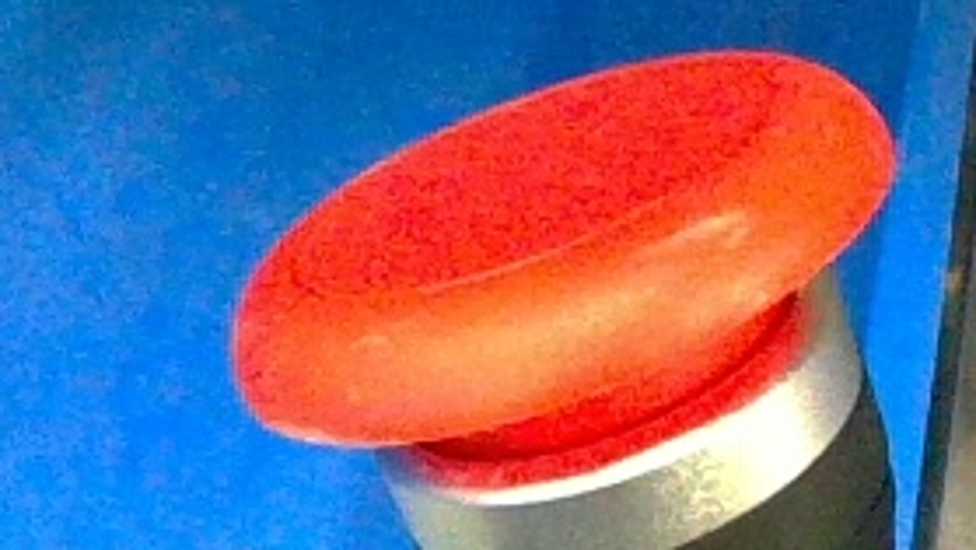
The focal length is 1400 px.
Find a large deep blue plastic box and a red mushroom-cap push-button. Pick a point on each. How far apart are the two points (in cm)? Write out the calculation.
Large deep blue plastic box: at (54, 190), depth ≈ 43.2 cm
Red mushroom-cap push-button: at (557, 239), depth ≈ 6.8 cm
Gap across the image ≈ 18.5 cm
Depth gap = 43.2 - 6.8 = 36.4 cm
Straight-line distance = √(gap across the image² + depth gap²) = √(18.5² + 36.4²) = 40.8 cm
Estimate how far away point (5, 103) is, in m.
0.441
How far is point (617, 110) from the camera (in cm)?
8.0
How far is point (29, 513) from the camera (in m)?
0.383
